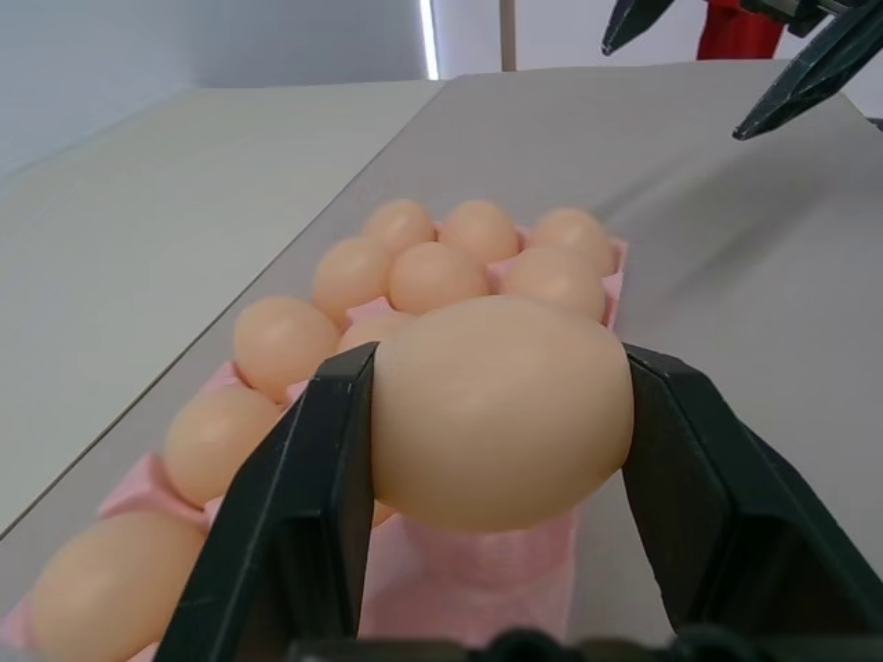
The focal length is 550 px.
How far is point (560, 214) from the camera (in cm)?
24.3
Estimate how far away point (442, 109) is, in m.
0.530
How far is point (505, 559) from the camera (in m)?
0.134
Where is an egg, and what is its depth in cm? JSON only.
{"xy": [504, 407], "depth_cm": 8.0}
